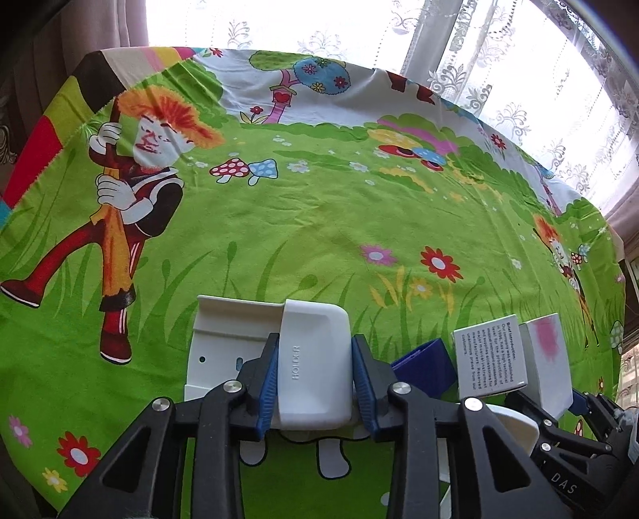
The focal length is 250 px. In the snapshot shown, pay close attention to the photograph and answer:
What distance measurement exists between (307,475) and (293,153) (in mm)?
261

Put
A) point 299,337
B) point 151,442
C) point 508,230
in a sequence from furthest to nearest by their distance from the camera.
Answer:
1. point 508,230
2. point 299,337
3. point 151,442

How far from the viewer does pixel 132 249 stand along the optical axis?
14.1 cm

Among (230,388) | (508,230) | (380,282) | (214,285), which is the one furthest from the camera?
(508,230)

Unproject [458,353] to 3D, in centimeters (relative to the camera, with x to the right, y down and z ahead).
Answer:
(7.7, 4.1, 11.1)

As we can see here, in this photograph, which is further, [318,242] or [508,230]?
[508,230]

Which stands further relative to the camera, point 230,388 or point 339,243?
point 339,243

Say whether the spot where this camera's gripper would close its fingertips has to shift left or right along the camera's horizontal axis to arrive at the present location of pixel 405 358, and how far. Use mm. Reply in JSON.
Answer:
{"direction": "right", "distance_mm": 45}

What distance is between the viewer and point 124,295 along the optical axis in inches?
4.90

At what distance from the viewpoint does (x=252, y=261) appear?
0.15 metres

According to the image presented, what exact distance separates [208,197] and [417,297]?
0.575 feet

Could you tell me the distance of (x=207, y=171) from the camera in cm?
19.3

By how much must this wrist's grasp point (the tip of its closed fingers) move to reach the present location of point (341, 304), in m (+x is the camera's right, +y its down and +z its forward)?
(0.016, -0.018, 0.018)

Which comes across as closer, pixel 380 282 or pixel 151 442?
pixel 151 442

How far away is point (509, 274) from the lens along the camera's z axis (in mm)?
196

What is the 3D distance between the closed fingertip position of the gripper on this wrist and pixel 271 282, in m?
0.04

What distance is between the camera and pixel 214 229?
16.2cm

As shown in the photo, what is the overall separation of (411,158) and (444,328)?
0.22 metres

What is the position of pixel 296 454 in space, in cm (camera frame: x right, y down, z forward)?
(-0.9, 8.9, 9.9)

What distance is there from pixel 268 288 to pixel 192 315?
0.05 meters

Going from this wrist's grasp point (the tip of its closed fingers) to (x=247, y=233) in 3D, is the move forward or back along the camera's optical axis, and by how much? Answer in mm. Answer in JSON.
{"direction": "forward", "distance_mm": 34}

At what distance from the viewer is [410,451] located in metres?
0.05

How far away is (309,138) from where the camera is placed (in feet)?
0.82

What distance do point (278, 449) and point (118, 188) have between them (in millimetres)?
214

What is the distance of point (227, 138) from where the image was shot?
8.93 inches

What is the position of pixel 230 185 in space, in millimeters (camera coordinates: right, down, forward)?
(-71, -76, 188)

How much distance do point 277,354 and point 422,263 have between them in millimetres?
134
